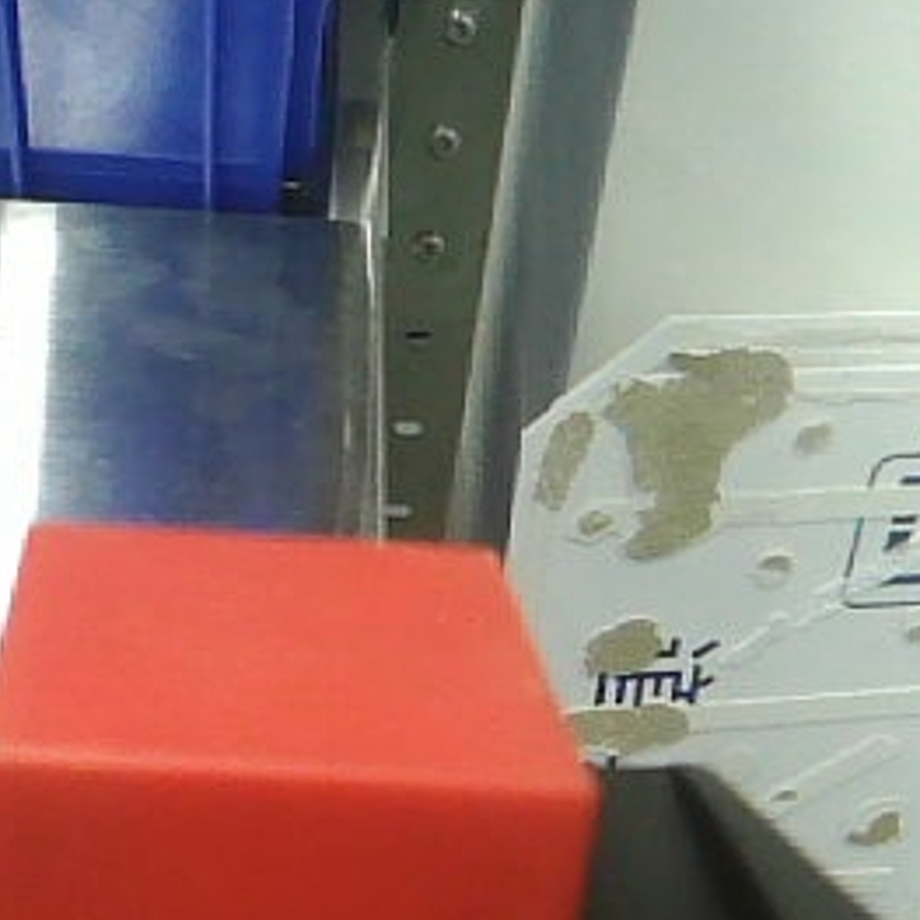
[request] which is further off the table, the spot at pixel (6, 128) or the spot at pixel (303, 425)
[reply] The spot at pixel (6, 128)
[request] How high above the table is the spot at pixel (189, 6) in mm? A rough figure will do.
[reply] 72 millimetres
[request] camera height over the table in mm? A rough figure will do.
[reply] 294 millimetres
